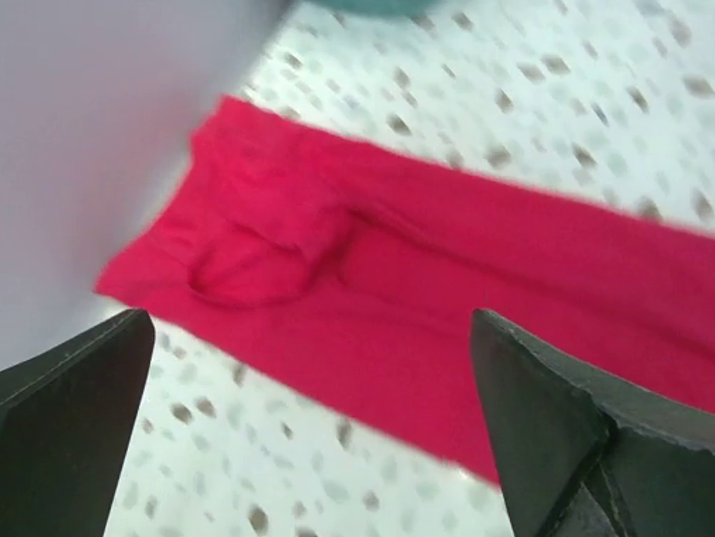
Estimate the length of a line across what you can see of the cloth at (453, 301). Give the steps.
Real size ≈ 22.5 cm
Opposite edges: (413, 442), (488, 180)
Apparent size = sqrt((488 - 413)^2 + (442 - 180)^2) = 273 px
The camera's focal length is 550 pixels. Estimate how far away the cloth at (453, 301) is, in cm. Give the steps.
Distance = focal length * real size / apparent size = 550 * 22.5 / 273 = 45.3 cm
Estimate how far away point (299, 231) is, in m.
0.488
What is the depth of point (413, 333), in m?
0.435
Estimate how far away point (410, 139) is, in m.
0.522
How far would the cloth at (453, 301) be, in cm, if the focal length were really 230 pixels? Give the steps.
Distance = focal length * real size / apparent size = 230 * 22.5 / 273 = 19.0 cm
